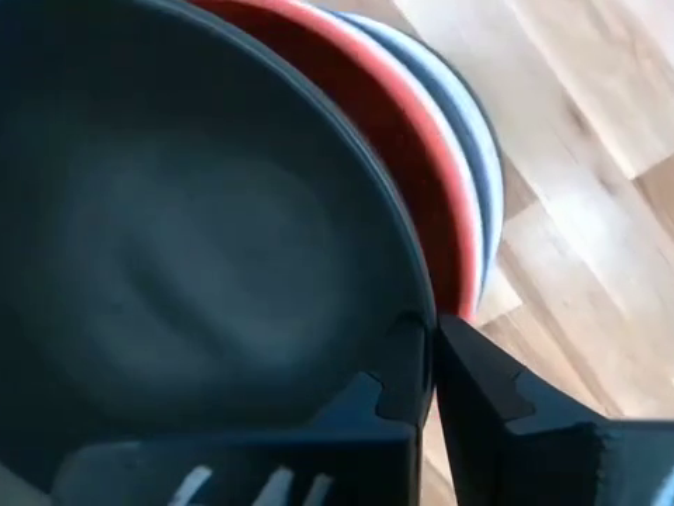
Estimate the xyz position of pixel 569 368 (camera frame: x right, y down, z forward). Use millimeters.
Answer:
(150, 75, 279)

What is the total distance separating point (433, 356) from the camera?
9.1 cm

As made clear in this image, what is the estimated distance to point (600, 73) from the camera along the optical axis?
0.727 ft

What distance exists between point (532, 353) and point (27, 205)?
27.2cm

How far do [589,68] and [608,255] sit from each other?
0.342 ft

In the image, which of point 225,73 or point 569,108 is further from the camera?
point 569,108

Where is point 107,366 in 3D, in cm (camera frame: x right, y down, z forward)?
(-7.8, 3.9, 16.4)

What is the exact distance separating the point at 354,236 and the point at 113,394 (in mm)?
102

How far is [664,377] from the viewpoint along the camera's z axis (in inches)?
10.11

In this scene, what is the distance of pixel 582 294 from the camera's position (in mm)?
261

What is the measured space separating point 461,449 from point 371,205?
6.7cm

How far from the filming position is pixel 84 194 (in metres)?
0.15

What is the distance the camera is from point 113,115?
133 mm

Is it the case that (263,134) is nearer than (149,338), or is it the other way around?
(263,134)

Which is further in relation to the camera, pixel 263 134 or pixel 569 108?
pixel 569 108

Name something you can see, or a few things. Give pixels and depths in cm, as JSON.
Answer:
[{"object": "black bowl", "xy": [142, 241], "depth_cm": 15.4}, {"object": "top red bowl", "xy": [414, 148], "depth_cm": 12.2}]

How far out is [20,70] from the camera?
0.12 metres

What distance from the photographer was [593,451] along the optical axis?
0.04 metres
